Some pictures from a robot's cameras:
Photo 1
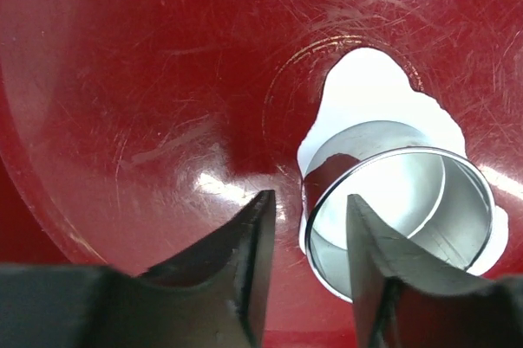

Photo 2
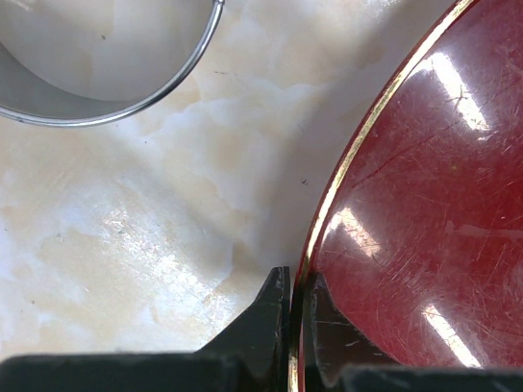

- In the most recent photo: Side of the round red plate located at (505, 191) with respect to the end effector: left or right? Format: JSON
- {"estimate": "right"}
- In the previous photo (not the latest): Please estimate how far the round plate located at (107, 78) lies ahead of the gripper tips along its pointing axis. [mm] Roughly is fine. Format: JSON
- {"estimate_mm": 36}
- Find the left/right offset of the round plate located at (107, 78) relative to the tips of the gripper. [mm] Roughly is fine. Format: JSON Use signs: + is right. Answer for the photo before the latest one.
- {"right_mm": -79}
